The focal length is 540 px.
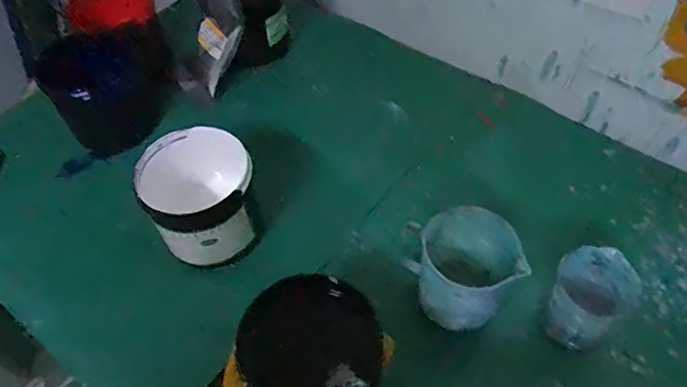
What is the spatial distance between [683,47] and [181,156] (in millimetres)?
608

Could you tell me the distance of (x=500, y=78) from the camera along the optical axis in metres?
0.858

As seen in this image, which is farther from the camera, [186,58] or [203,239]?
[186,58]

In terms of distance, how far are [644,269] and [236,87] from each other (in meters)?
0.605

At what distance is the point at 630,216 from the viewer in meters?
0.660

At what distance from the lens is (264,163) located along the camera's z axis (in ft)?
2.678

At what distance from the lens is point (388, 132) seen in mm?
812

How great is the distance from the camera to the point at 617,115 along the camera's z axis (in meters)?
0.745

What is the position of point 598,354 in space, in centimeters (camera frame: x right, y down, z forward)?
(26.6, 16.8, 55.8)

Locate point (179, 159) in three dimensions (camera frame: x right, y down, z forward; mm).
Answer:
(-192, -40, 629)

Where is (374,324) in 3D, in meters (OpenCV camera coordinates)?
(0.032, 0.134, 0.547)

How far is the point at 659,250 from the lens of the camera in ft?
2.071

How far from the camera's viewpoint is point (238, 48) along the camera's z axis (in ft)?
2.647

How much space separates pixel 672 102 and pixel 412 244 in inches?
15.93

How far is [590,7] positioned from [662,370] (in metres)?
0.440

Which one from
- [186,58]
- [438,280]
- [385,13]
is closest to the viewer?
[438,280]

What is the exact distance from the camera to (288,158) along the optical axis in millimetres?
821

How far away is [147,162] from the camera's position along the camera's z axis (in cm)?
60.5

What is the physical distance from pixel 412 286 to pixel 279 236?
0.838 feet

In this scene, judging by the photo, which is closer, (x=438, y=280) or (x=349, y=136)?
(x=438, y=280)

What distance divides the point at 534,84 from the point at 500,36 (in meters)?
0.089

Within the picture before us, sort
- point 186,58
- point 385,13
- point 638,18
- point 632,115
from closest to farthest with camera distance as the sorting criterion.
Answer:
point 638,18
point 632,115
point 186,58
point 385,13

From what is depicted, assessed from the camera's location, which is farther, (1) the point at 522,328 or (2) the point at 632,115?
(2) the point at 632,115
